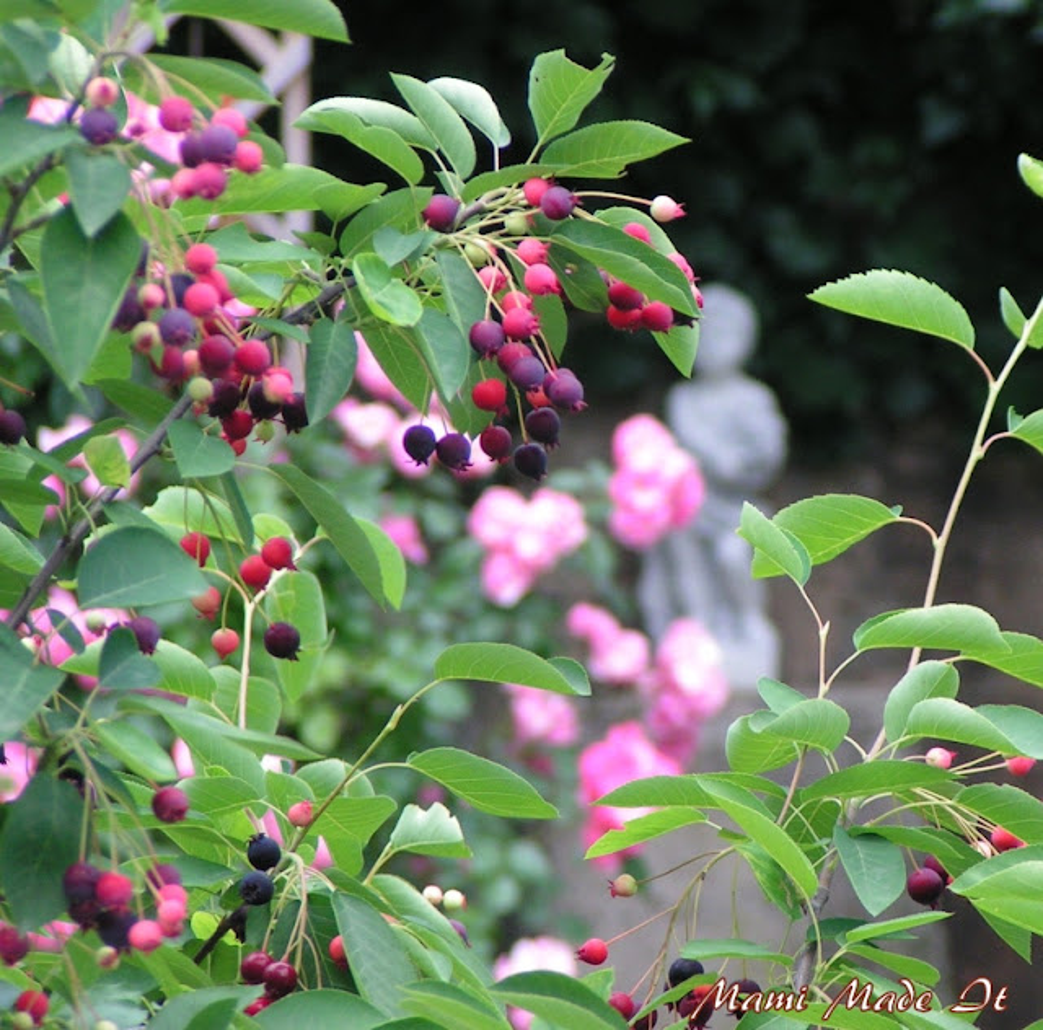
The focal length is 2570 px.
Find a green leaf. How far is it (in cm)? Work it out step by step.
Pixel: (83, 287)
Endpoints: (67, 385), (111, 219)
Apparent size = sqrt((111 - 67)^2 + (385 - 219)^2) = 172 px
Physical size ≈ 4.7 cm
Depth = focal length * physical size / apparent size = 2570 * 4.7 / 172 = 70.2 cm
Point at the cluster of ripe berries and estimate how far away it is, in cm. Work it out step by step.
Pixel: (527, 338)
Endpoints: (465, 468), (576, 198)
Apparent size = sqrt((576 - 465)^2 + (468 - 198)^2) = 292 px
Physical size ≈ 9.5 cm
Depth = focal length * physical size / apparent size = 2570 * 9.5 / 292 = 83.6 cm
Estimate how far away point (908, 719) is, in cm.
86.3
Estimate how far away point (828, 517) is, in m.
0.95
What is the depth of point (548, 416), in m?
0.85
